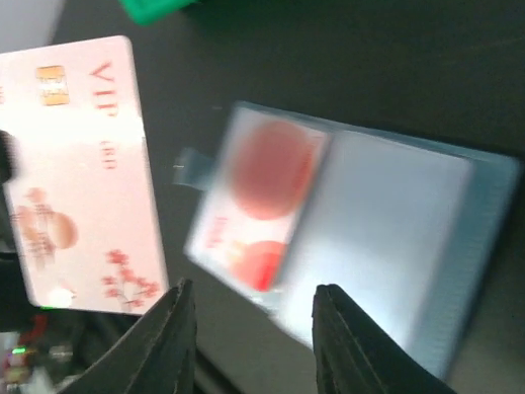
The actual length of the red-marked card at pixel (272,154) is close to 92 mm.
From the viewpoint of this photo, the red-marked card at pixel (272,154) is 211 mm away.
